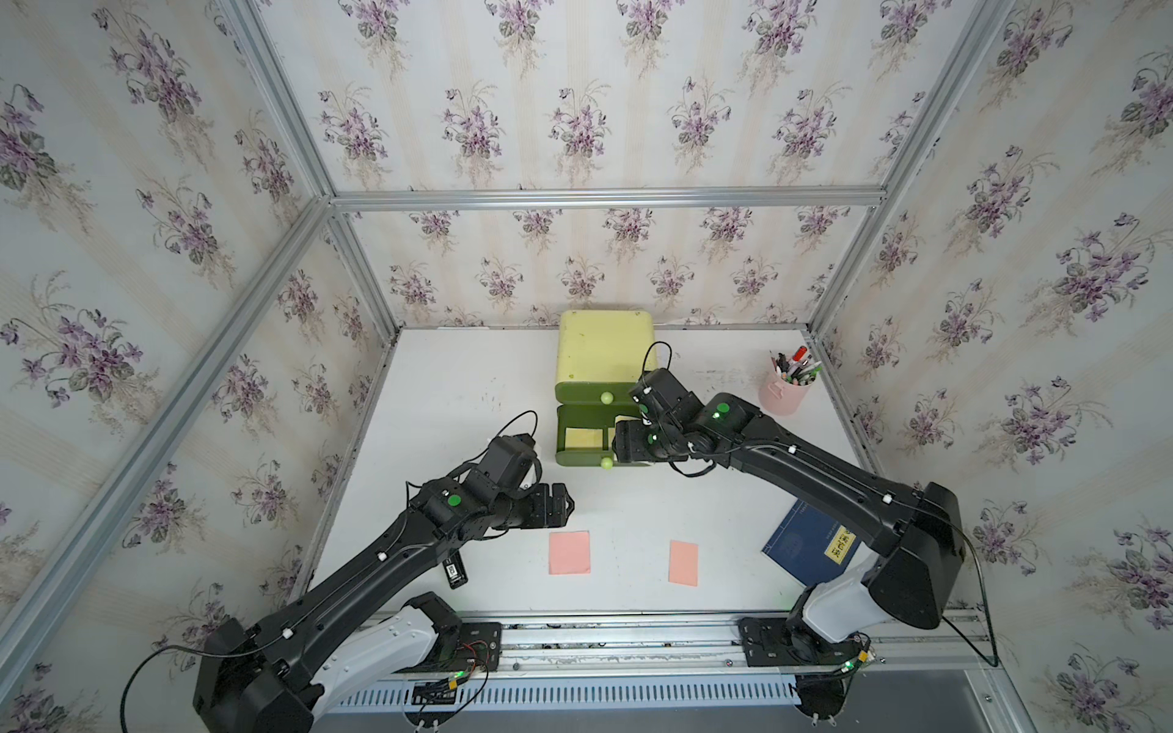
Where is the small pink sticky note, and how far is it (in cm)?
(682, 554), 85.4 cm
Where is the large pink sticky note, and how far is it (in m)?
(569, 553), 0.847 m
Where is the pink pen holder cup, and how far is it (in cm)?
(777, 396), 99.8 cm
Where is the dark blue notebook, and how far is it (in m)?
(799, 545), 0.847 m
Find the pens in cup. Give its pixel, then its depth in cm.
(800, 368), 101.5 cm
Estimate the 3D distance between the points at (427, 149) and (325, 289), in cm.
37.5
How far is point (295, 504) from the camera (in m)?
0.87
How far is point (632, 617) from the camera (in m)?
0.79
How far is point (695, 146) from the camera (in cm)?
91.9
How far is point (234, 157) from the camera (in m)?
0.73
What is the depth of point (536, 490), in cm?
68.7
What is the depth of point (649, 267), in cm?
114.1
